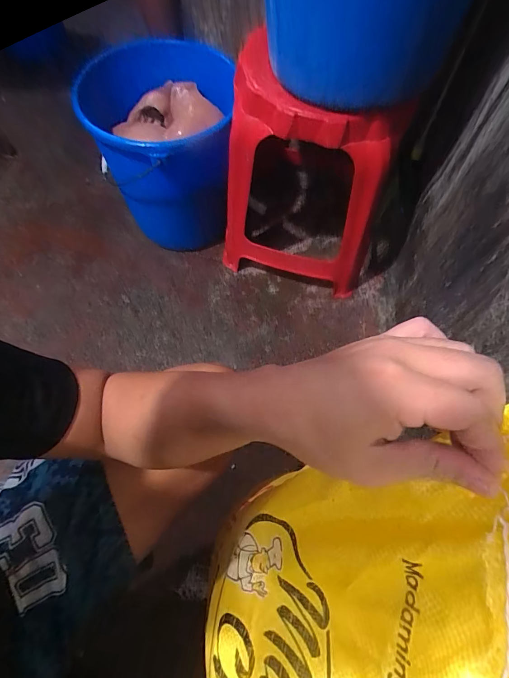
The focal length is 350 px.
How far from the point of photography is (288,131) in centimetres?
58.6

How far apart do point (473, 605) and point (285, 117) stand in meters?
0.628

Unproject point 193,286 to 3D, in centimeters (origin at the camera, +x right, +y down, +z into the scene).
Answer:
(-15.7, -13.6, 91.5)

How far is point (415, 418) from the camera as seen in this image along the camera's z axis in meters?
0.162

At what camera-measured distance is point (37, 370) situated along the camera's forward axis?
1.063 ft

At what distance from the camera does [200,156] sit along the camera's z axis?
2.126ft

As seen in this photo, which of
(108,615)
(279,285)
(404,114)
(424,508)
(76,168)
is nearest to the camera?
(424,508)

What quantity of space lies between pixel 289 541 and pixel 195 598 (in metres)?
0.457

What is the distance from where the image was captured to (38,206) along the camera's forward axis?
3.397 feet

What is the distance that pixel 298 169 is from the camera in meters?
1.006

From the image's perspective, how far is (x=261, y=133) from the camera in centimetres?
61.7

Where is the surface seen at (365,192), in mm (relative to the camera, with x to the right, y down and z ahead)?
(212, -281, 679)

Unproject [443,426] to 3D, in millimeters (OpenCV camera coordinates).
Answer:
(87, 40, 163)

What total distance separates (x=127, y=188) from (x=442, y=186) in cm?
65.3

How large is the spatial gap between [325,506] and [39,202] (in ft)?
3.797

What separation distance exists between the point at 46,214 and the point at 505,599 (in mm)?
1215

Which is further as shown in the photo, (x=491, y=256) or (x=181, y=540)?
(x=181, y=540)

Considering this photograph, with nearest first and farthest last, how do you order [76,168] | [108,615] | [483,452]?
[483,452]
[108,615]
[76,168]

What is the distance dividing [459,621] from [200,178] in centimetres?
69.1

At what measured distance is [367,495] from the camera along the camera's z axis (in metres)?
0.251

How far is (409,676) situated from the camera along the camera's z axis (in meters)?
0.204

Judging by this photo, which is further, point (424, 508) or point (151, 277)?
point (151, 277)
